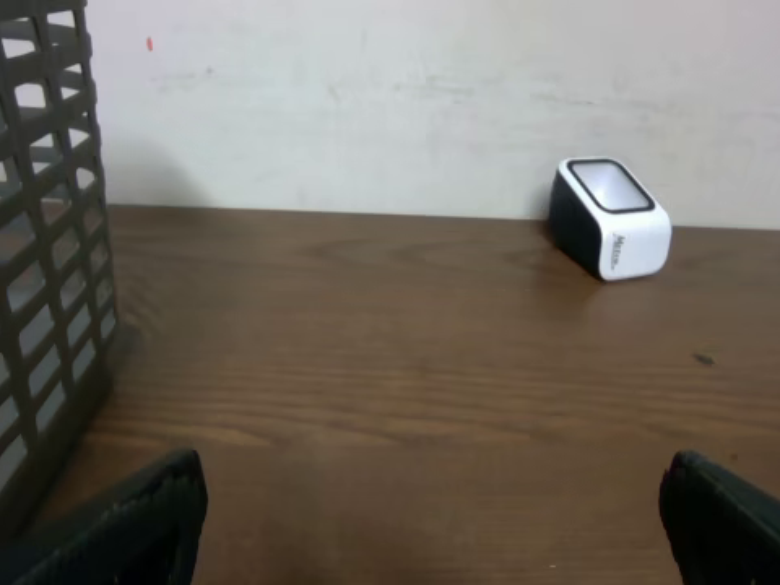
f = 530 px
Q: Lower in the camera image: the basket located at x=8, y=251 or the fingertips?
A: the fingertips
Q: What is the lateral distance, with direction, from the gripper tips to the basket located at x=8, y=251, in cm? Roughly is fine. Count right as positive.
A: -17
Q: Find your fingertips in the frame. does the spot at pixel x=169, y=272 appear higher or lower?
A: higher
